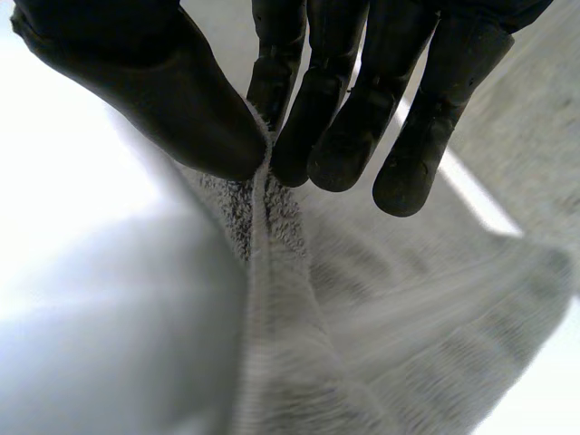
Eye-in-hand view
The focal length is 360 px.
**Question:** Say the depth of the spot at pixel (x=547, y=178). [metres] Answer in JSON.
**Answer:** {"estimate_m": 0.494}

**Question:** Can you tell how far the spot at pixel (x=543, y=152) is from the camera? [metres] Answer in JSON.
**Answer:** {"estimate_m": 0.496}

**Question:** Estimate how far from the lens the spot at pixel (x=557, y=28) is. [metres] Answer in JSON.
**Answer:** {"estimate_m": 0.478}

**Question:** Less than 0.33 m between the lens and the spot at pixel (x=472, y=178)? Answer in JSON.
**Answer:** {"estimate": false}

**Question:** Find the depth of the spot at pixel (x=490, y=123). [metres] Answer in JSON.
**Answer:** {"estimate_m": 0.542}

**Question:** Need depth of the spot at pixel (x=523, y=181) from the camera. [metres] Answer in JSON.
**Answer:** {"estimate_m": 0.515}

